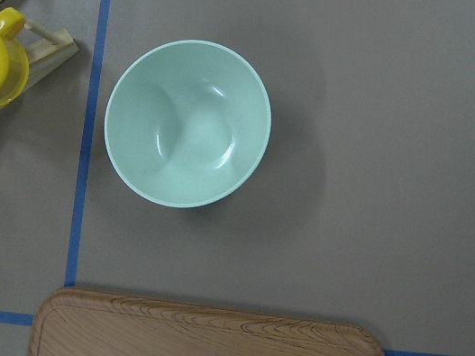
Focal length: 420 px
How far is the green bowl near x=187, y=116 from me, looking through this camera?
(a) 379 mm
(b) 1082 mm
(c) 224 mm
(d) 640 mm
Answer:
(a) 379 mm
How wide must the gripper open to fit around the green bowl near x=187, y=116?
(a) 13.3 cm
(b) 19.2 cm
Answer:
(a) 13.3 cm
